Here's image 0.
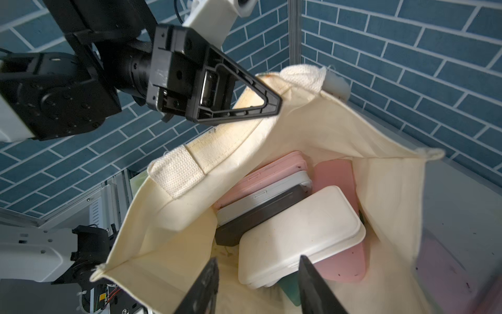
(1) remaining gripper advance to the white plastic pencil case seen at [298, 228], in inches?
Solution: 5.3
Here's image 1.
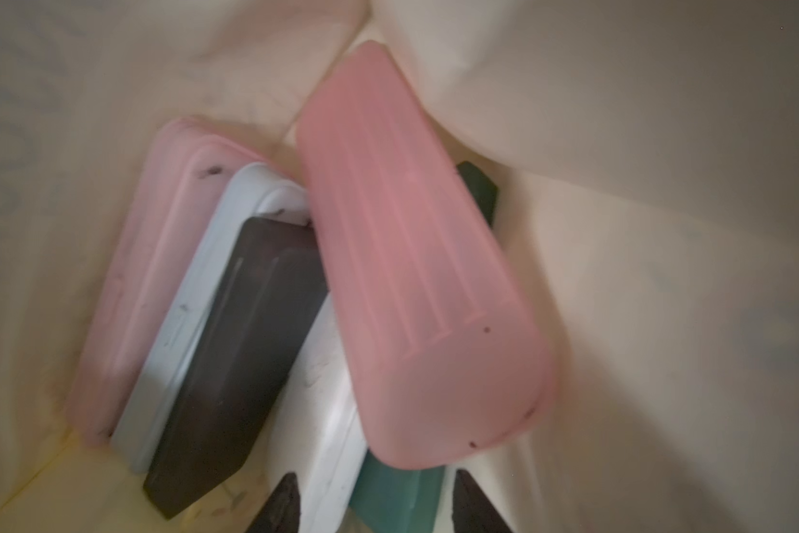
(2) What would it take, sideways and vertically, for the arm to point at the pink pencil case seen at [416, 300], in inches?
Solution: right: 0.7 / up: 1.2
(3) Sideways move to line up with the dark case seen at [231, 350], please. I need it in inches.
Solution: left: 2.8
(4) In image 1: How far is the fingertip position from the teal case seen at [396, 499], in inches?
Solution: 3.5
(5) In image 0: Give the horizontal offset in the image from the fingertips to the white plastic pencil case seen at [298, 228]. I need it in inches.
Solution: right: 2.7
